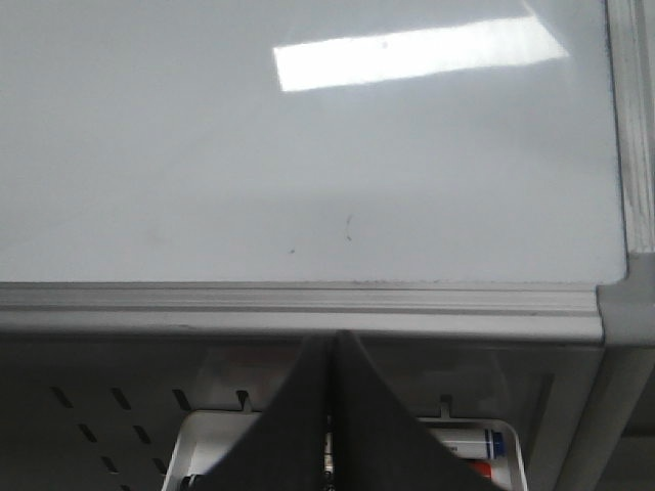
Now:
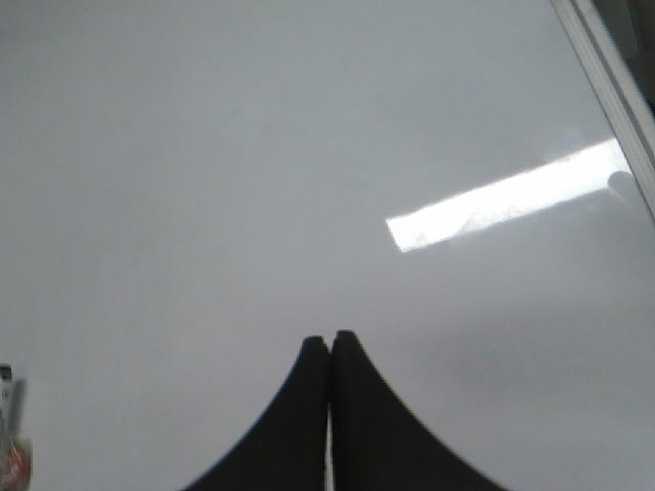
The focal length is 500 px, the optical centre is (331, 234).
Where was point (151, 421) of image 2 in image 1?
out of view
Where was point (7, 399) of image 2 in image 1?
out of view
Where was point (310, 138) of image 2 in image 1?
out of view
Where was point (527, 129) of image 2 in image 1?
out of view
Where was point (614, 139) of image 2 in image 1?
out of view
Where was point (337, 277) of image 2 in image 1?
out of view
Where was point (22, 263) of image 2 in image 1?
out of view
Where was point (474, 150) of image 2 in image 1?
out of view
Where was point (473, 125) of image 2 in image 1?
out of view
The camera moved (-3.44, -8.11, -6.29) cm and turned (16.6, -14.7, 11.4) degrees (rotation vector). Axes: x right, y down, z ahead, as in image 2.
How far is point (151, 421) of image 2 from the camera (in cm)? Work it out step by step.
Match in image 1: out of view, so can't triangulate
Depth: about 34.2 cm
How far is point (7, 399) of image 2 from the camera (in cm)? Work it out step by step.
Match in image 1: out of view, so can't triangulate
Depth: about 40.2 cm
